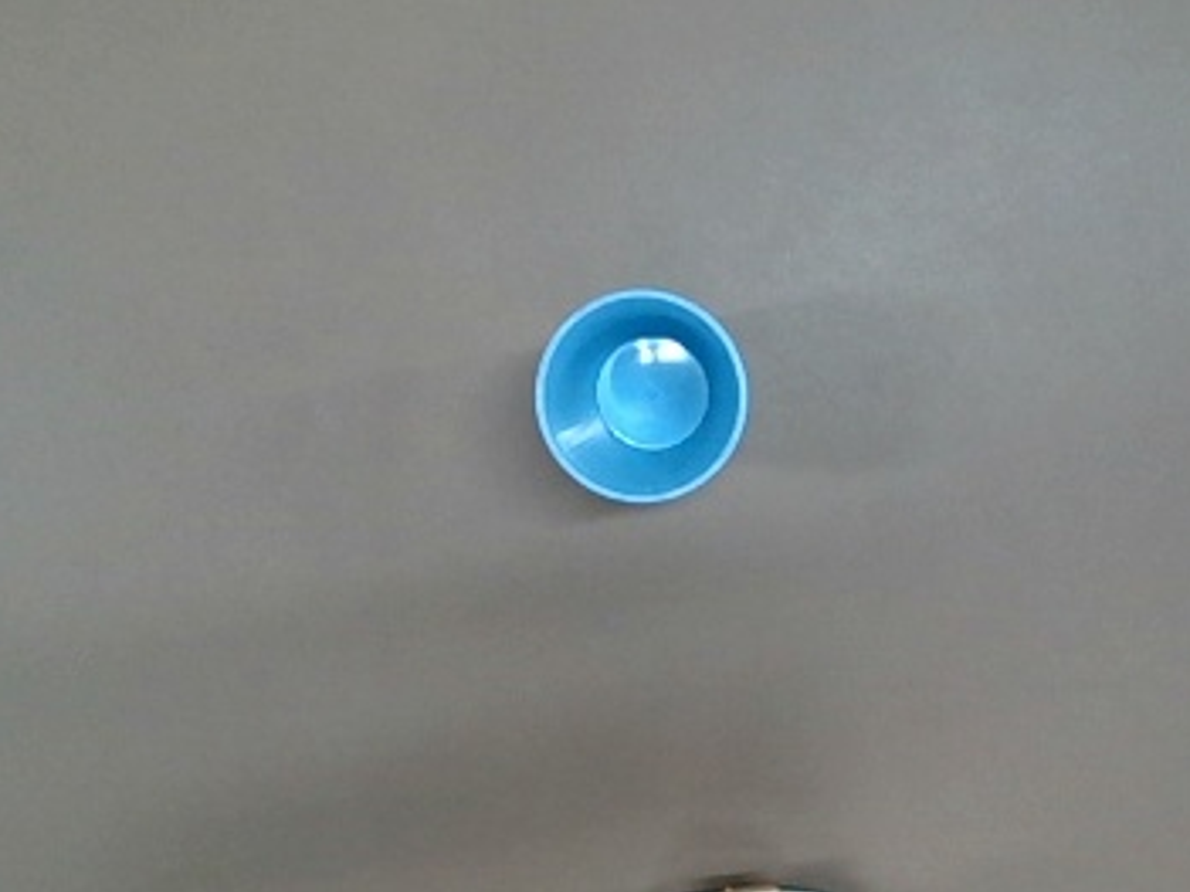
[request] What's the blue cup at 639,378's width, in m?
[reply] 0.089 m
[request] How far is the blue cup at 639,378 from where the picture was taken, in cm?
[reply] 59.8 cm
